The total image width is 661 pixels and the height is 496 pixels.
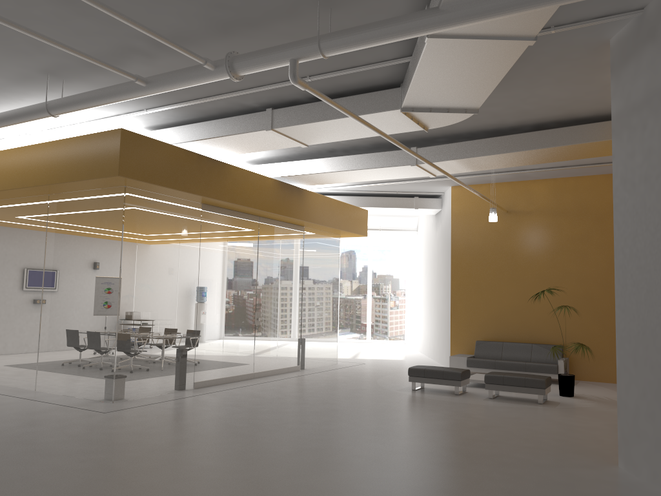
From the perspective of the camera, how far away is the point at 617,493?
4.97 m

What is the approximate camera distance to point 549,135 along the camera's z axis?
8.97 meters

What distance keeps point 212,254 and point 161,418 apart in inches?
145

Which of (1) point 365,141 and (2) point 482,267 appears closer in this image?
(1) point 365,141

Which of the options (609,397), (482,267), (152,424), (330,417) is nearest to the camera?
(152,424)

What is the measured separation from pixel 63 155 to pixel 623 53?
7702 millimetres

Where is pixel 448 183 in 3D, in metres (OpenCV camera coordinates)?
(2.87, -1.57, 13.96)

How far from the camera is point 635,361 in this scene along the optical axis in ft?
18.2

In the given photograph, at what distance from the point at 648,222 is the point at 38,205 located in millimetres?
9199

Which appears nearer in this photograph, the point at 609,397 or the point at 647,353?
the point at 647,353

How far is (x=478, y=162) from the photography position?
9.87 m

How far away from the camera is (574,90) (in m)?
7.69

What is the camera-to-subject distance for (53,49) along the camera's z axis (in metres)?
6.82

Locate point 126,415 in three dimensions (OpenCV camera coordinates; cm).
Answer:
(-274, 225, 768)

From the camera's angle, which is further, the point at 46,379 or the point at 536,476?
the point at 46,379

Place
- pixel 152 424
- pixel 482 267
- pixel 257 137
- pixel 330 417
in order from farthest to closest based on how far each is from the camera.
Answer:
pixel 482 267
pixel 257 137
pixel 330 417
pixel 152 424

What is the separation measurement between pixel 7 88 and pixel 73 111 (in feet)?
5.15

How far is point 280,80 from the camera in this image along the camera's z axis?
25.0 ft

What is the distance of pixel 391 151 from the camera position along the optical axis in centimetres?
1031

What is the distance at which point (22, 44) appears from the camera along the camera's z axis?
264 inches

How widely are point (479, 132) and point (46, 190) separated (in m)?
7.28

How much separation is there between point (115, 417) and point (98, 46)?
184 inches

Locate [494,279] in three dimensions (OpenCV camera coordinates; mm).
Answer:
(3880, 755, 13520)
